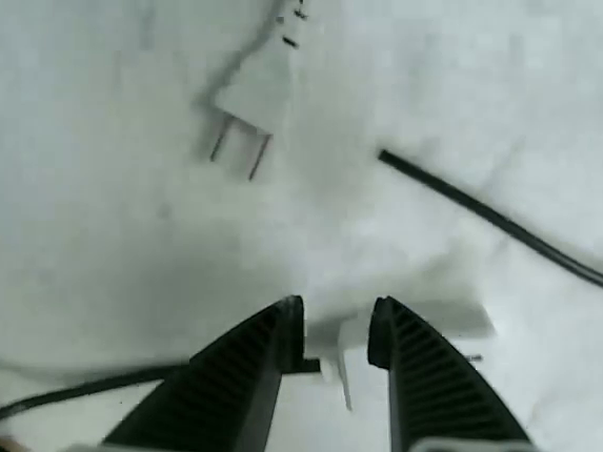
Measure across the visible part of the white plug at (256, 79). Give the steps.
True size ≈ 1.6 cm
Edge pixels: (238, 70), (288, 96)
Size in pixels = √((288 - 238)² + (96 - 70)²) = 56 px
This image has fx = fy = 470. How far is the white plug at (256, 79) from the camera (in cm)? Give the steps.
Distance from the camera = focal length · true size / size in pixels = 470 · 1.6 / 56 = 13.4 cm
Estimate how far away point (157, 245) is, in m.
0.158
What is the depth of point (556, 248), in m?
0.153
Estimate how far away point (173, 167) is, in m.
0.150
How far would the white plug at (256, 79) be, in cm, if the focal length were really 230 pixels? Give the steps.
Distance from the camera = focal length · true size / size in pixels = 230 · 1.6 / 56 = 6.6 cm
